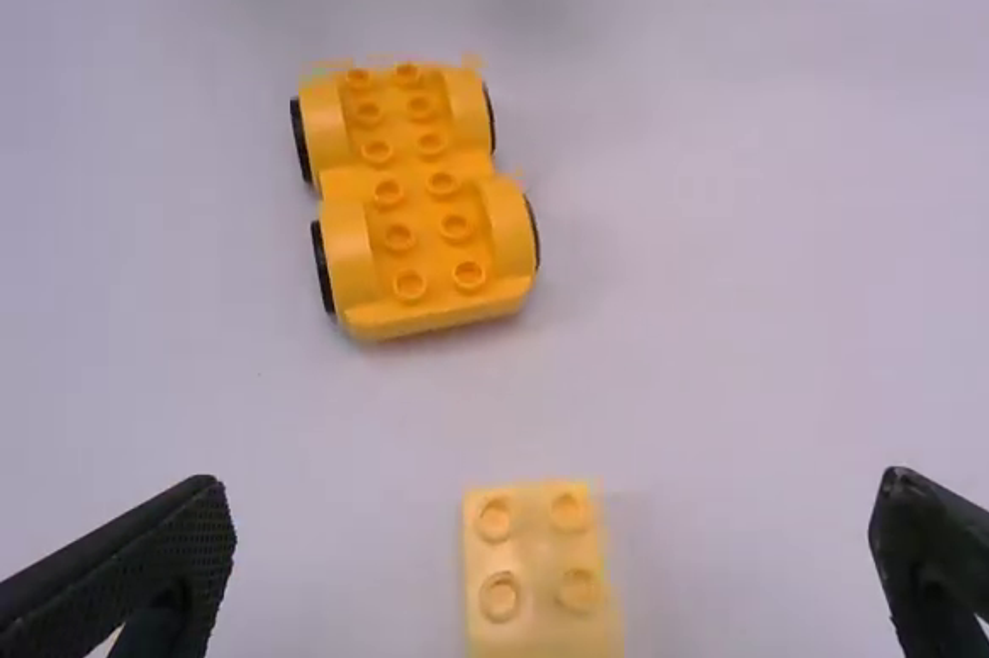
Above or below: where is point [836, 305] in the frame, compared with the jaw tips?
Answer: Point [836, 305] appears above the jaw tips in the frame.
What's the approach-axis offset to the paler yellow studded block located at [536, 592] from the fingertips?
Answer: Something like 2.8cm.
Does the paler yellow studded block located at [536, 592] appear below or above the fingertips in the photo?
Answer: In the photo, the paler yellow studded block located at [536, 592] is below the fingertips.
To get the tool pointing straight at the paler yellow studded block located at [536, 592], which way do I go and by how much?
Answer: Translate 0.3cm left and 5.3cm down.
